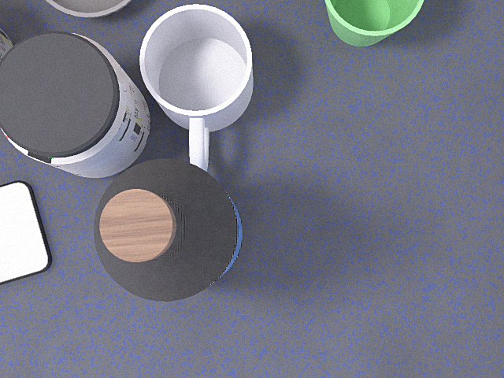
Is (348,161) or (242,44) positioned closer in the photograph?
(242,44)

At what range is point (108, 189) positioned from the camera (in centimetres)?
50.0

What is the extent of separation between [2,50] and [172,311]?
0.721 ft

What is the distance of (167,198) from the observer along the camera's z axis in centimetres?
43.8

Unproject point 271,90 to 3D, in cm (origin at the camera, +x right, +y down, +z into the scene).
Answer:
(1.4, -7.2, 69.3)

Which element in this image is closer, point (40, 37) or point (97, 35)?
point (40, 37)

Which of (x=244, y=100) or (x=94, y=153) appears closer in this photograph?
(x=94, y=153)

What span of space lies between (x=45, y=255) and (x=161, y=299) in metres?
0.21

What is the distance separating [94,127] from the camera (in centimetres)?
54.7

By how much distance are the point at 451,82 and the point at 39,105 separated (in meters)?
0.31

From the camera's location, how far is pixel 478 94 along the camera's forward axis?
69.1 centimetres

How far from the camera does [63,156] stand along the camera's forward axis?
553 mm

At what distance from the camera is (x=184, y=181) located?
18.82 inches

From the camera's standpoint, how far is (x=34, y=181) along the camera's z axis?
691 millimetres

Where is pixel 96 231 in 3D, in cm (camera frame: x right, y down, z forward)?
(-8.2, 2.2, 49.6)

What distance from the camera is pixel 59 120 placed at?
1.797 feet

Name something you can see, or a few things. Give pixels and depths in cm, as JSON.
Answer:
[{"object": "jar", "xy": [72, 105], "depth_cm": 54.8}]

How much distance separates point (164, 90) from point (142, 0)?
7.0cm
